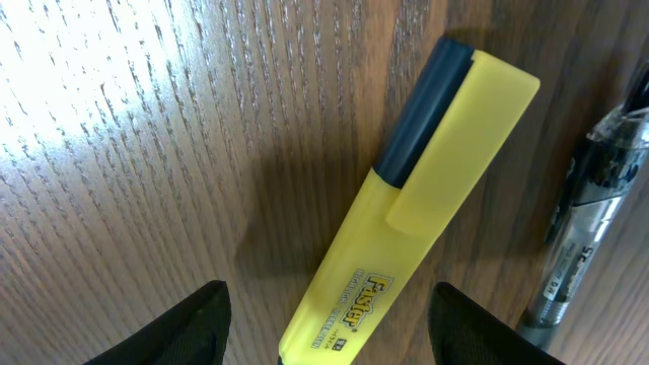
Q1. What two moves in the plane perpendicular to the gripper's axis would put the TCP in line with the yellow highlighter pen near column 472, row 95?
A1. Just 3.0 cm to the right and 5.9 cm up.

